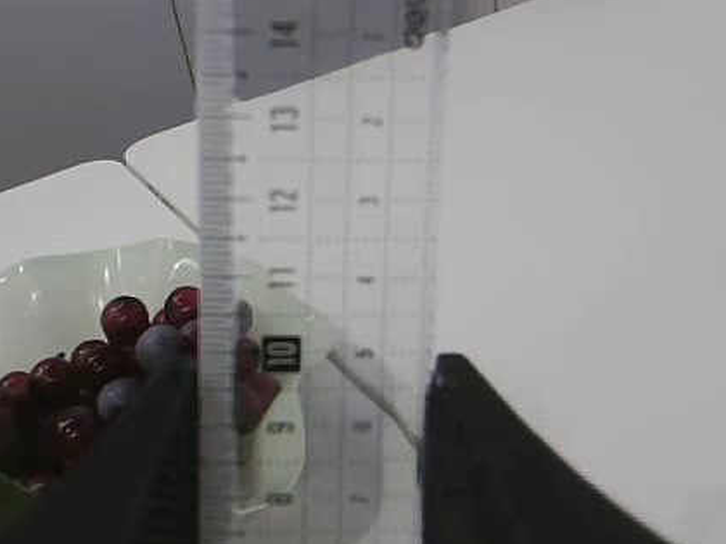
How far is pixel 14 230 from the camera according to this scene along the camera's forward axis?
0.589m

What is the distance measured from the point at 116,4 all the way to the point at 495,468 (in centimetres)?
105.5

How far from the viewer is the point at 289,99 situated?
0.103m

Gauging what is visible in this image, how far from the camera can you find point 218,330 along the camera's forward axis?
0.356ft

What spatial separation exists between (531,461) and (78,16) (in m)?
1.041

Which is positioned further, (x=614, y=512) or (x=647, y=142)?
(x=647, y=142)

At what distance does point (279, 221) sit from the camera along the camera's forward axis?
10.7 centimetres

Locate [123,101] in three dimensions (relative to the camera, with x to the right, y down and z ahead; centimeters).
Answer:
(-31.2, -22.3, 107.9)

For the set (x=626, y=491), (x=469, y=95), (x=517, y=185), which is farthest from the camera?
(x=469, y=95)

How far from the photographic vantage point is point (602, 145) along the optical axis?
1.857 feet

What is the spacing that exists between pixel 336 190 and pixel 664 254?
0.377 m

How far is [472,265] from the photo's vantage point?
0.469 metres

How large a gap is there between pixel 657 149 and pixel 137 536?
0.528 metres

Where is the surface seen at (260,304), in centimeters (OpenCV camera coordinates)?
(-1.3, 0.4, 10.9)

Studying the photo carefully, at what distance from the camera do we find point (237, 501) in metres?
0.115

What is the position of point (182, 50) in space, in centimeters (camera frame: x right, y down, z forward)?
(-24.1, -29.5, 110.2)

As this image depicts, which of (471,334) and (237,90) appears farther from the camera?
(471,334)

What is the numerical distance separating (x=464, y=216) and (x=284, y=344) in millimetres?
412

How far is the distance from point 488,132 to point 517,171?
0.071 m

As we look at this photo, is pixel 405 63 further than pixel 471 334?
No

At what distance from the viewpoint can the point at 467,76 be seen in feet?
2.367

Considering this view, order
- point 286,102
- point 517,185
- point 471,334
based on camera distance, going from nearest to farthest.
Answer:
point 286,102
point 471,334
point 517,185

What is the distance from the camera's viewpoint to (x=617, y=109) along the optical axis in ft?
2.011
